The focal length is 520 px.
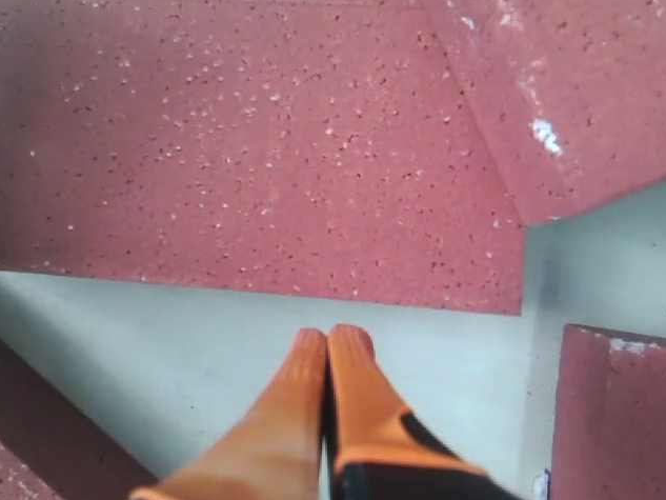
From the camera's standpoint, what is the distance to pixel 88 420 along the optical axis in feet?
0.797

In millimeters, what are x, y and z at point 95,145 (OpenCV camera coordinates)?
(-90, -40, 197)

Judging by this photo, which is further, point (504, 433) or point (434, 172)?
point (504, 433)

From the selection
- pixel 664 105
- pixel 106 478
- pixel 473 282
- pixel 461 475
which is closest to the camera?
pixel 461 475

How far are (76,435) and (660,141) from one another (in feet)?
0.794

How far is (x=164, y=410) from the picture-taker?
244 millimetres

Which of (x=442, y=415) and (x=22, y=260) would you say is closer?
(x=22, y=260)

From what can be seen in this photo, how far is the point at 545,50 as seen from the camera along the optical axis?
13.8cm

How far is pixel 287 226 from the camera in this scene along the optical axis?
19.1 cm

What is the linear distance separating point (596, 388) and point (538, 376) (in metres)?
0.043

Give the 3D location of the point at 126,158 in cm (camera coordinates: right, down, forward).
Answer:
(-7.8, -3.5, 19.6)

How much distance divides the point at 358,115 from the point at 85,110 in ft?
0.341

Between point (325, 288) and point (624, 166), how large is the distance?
0.102 meters

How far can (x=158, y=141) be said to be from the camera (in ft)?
0.639

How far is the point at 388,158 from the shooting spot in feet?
0.615

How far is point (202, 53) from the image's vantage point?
0.631ft

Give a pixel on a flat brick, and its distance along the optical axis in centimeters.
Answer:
[261, 155], 19.1 centimeters

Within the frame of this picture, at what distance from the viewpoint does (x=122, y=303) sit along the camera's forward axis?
247 mm
